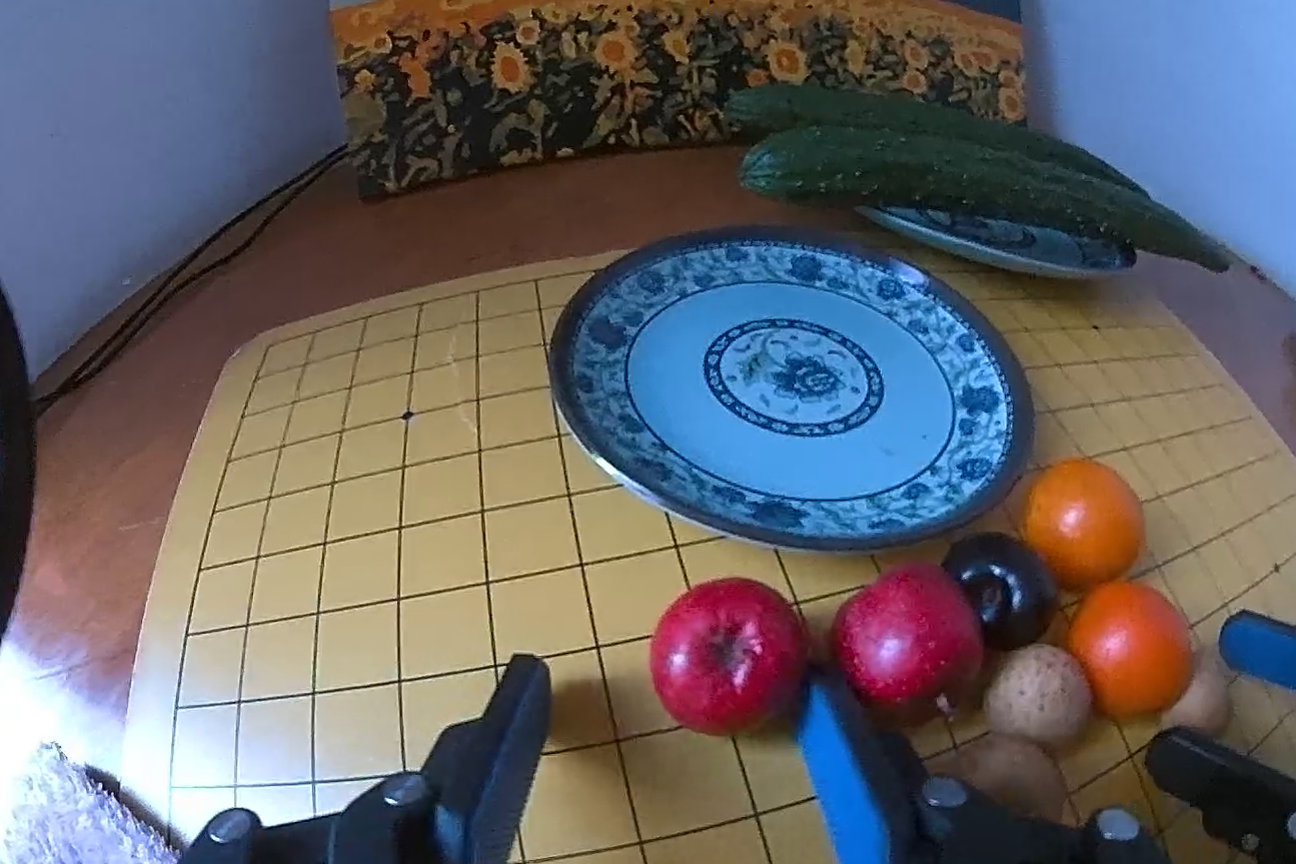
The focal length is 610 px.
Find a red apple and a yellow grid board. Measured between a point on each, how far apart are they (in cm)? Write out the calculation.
Red apple: at (730, 650), depth ≈ 10.6 cm
Yellow grid board: at (390, 519), depth ≈ 15.6 cm
Offset across the image ≈ 9.0 cm
Depth offset = 15.6 - 10.6 = 5.0 cm
Distance = √(offset across the image² + depth offset²) = √(9.0² + 5.0²) = 10.3 cm
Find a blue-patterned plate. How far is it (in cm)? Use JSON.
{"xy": [785, 387], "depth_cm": 18.0}
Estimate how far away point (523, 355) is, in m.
0.20
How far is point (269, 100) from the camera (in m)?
0.28
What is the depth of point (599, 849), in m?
0.11
